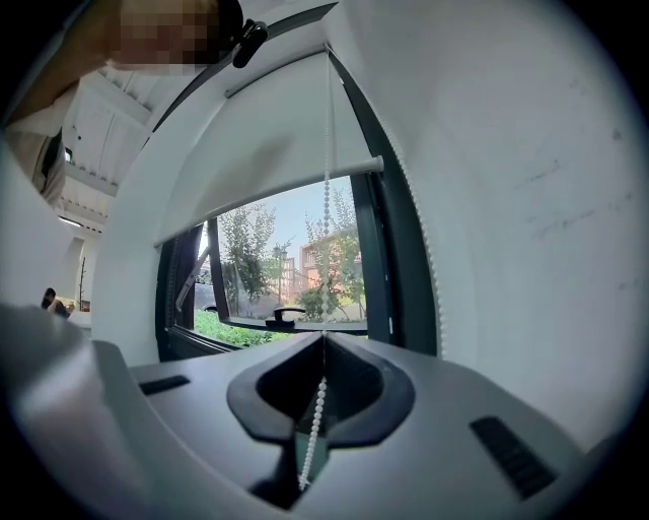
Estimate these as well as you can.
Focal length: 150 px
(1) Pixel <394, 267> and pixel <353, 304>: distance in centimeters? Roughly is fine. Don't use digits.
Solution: twenty-seven centimetres
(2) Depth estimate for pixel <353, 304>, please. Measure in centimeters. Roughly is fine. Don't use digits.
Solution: forty-four centimetres
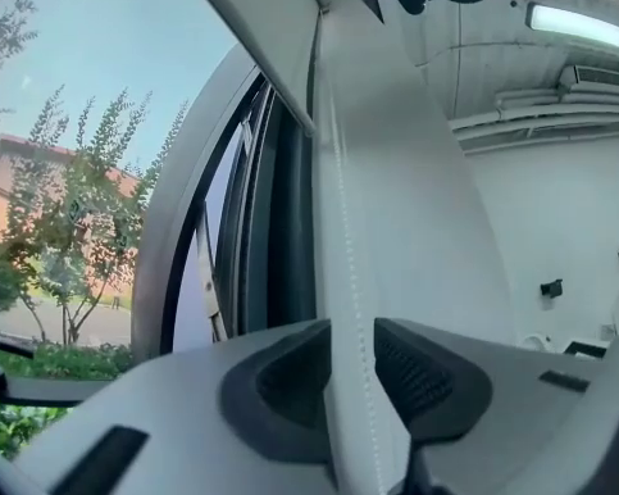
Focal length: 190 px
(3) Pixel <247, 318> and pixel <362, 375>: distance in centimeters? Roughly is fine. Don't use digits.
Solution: fifteen centimetres
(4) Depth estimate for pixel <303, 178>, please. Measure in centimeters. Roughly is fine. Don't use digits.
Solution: twenty-eight centimetres
